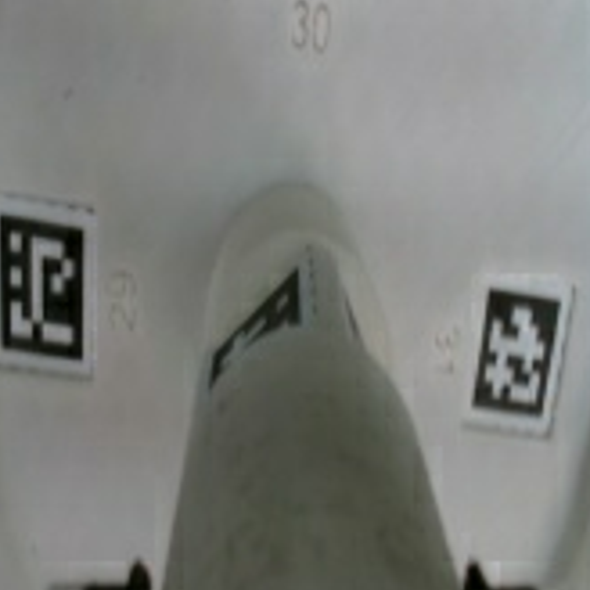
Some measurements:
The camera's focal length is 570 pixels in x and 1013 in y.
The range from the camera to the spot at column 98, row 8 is 132 millimetres.
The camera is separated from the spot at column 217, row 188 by 142 millimetres.
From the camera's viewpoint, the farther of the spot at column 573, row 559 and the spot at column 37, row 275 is the spot at column 573, row 559.
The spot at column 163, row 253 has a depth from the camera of 144 millimetres.
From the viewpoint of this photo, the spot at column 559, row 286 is 156 millimetres away.
